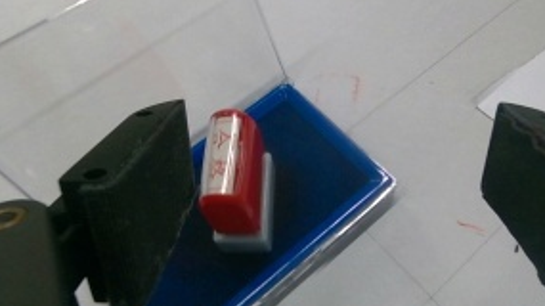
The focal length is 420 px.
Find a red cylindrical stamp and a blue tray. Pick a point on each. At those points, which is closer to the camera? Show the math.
Red cylindrical stamp: at (234, 144), depth ≈ 15.5 cm
Blue tray: at (220, 289), depth ≈ 18.3 cm
Comparison: 15.5 < 18.3
Closer: red cylindrical stamp
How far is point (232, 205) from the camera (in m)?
0.15
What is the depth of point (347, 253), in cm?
20.4
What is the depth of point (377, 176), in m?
0.20
